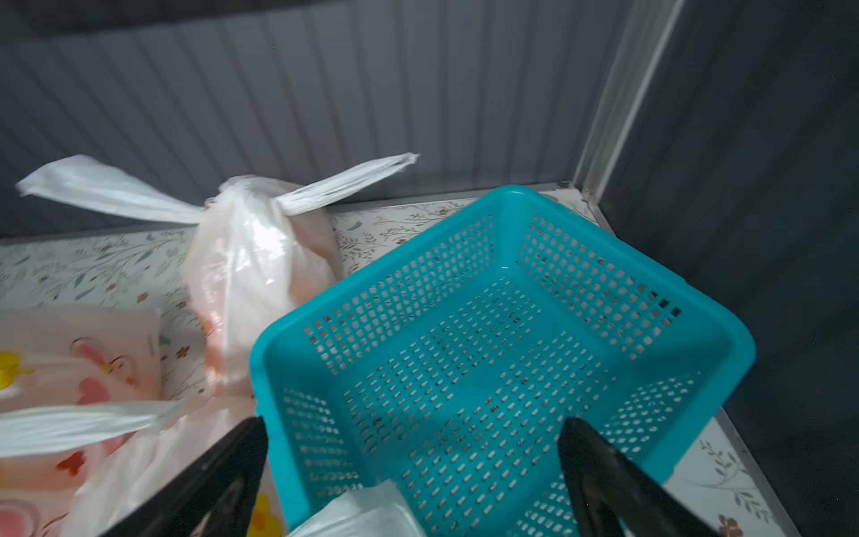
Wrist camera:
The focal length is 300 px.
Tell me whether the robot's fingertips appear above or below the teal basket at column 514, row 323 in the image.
Below

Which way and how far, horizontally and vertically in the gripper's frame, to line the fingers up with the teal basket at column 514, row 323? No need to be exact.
Right by 12 centimetres / down by 14 centimetres

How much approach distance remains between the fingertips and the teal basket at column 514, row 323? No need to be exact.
24 centimetres

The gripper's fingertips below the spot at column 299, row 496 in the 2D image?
No

